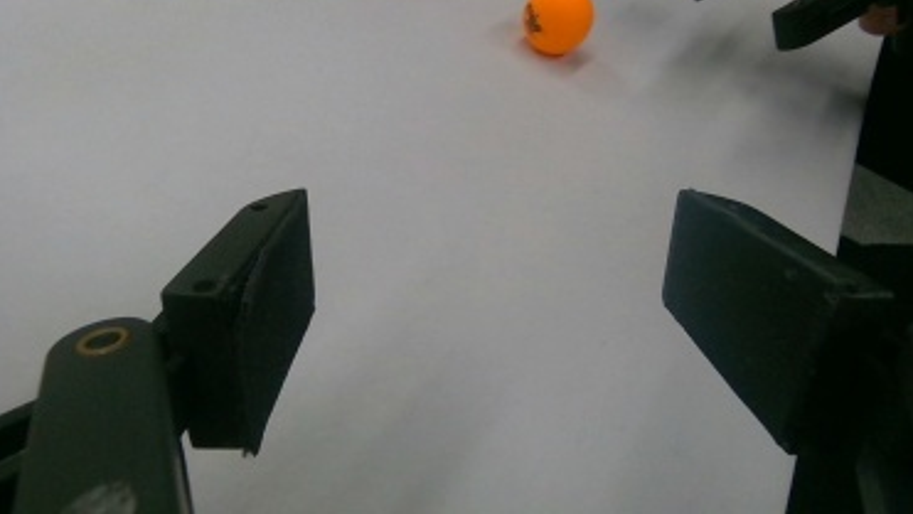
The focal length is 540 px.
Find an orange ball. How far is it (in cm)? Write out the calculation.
Position in the image: (559, 8)
Edges: (528, 2), (587, 32)
Apparent size = sqrt((587 - 528)**2 + (32 - 2)**2) = 66 px
True size ~ 3.7 cm
Depth = focal length * true size / apparent size = 540 * 3.7 / 66 = 30.3 cm
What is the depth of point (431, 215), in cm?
21.8
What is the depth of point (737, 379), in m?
0.082
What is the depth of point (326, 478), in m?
0.147
